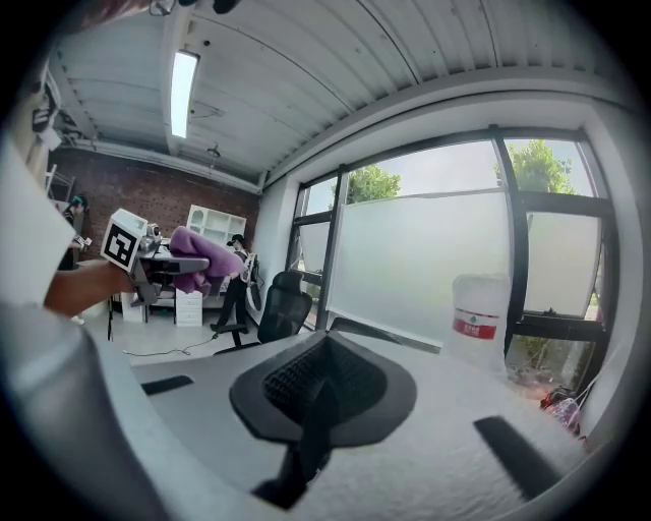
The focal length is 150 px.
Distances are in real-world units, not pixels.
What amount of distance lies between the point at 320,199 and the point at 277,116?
1.306 metres

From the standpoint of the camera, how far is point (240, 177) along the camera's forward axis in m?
2.799

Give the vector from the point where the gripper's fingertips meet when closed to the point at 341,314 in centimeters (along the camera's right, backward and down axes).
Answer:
(16.8, -159.4, 64.3)

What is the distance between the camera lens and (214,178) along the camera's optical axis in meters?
2.262

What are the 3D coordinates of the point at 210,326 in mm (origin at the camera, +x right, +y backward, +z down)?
(-1910, -2011, 1165)

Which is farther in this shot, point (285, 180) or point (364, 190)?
point (285, 180)

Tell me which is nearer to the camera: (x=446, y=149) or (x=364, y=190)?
(x=446, y=149)

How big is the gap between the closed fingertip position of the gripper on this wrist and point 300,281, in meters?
1.126

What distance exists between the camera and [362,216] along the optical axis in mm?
1681

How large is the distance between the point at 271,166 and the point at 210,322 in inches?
118.45

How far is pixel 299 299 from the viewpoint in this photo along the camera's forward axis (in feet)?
3.951

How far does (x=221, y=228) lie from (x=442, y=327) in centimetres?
339.5

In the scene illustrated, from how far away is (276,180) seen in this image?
107.41 inches

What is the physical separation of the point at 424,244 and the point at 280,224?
2023 millimetres

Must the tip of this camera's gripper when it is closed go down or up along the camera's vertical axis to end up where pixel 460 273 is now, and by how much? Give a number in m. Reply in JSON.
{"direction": "down", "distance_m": 0.088}

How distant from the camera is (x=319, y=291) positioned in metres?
1.846

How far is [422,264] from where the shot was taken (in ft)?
3.865

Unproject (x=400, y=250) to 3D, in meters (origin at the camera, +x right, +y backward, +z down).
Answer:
(0.670, -1.332, -0.036)

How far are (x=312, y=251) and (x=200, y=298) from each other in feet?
6.342

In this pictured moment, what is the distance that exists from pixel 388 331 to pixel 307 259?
1513 mm

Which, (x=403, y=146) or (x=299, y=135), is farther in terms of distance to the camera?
(x=299, y=135)

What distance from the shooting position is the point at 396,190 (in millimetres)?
1429

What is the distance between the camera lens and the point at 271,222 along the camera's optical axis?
255.3 centimetres

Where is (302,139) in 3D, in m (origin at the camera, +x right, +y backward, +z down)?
(-0.349, -1.860, -1.623)

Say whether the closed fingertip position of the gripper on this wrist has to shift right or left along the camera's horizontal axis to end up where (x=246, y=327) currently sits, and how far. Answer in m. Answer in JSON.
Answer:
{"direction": "left", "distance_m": 0.705}

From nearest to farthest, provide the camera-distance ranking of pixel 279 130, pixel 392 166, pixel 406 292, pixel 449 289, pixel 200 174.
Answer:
pixel 449 289
pixel 406 292
pixel 392 166
pixel 279 130
pixel 200 174

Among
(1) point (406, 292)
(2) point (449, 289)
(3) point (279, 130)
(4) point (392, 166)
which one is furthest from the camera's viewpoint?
(3) point (279, 130)
